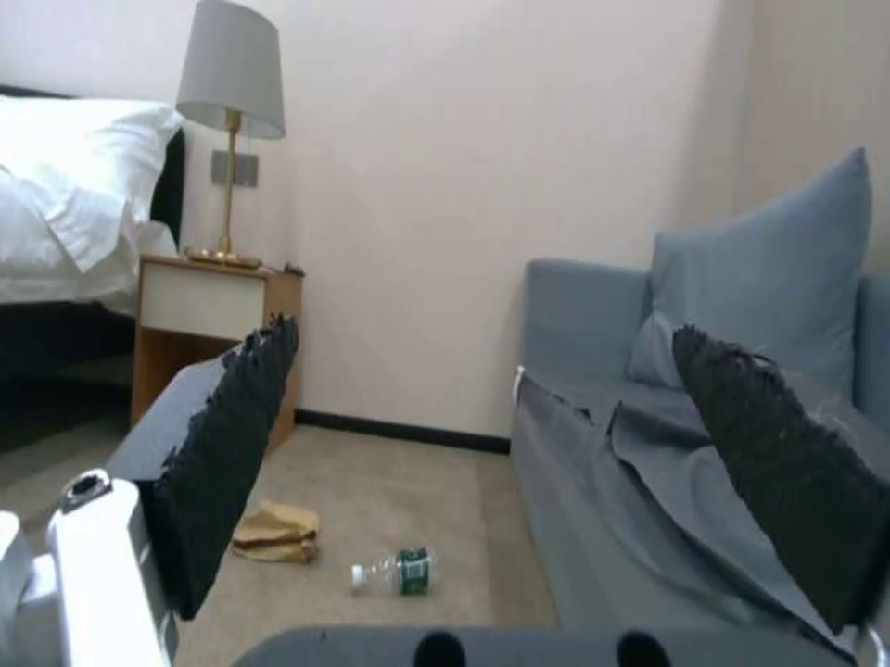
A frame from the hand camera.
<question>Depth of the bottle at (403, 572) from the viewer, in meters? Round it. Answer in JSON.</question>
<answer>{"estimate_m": 0.89}</answer>
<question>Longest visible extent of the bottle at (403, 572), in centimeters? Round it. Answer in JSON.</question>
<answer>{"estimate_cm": 16}</answer>
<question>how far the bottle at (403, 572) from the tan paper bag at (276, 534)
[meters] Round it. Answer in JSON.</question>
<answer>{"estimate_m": 0.27}</answer>
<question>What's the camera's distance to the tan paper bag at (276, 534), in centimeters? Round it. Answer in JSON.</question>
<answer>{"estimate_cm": 93}</answer>
